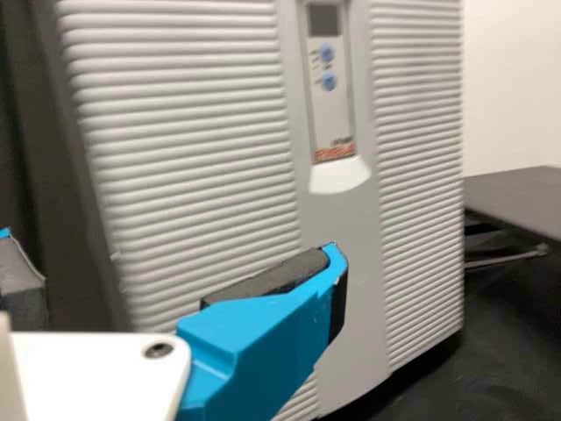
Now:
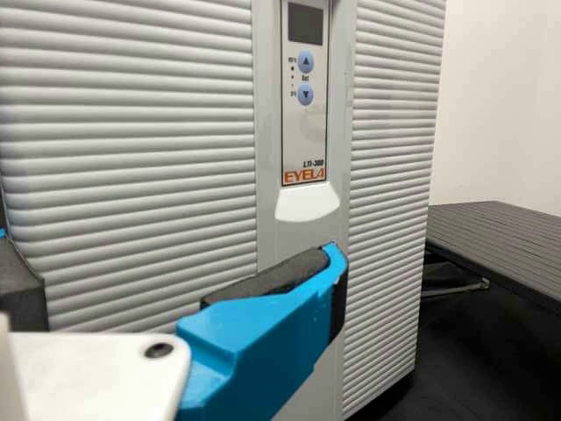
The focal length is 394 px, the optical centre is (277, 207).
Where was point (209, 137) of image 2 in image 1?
[248, 126]
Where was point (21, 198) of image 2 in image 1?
[110, 186]
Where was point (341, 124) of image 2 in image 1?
[365, 103]
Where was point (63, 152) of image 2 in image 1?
[137, 148]
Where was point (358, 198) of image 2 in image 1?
[387, 169]
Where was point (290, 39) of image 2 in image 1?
[311, 35]
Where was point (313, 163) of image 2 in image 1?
[341, 141]
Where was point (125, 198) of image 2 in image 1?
[186, 182]
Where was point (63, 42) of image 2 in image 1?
[130, 64]
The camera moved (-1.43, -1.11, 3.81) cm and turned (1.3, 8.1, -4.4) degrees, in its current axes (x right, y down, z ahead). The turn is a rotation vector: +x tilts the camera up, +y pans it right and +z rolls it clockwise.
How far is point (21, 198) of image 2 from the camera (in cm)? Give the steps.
Match in image 1: (110, 186)
Lens distortion: small
Without the rotation = (110, 186) rotated by (-1.3, -8.1, 4.4) degrees = (42, 178)
Shift in x = 42 − 21 = 21 px
Pixels from centre = 42 − 277 = -235 px
Depth = (focal length × move right − pixels from centre × move ahead) / shift = (394 × (-1.43) − (-235) × 3.81) / 21 = (-563.42 − (-895.35)) / 21 = 331.93 / 21 = 15.8 cm
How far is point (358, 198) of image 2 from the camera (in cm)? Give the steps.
Match in image 1: (387, 169)
Lens distortion: small
Without the rotation = (387, 169) rotated by (-1.3, -8.1, 4.4) degrees = (331, 185)
Shift in x = 331 − 358 = -27 px
Pixels from centre = 331 − 277 = 54 px
Depth = (focal length × move right − pixels from centre × move ahead) / shift = (394 × (-1.43) − 54 × 3.81) / (-27) = (-563.42 − 205.74) / (-27) = -769.16 / (-27) = 28.5 cm
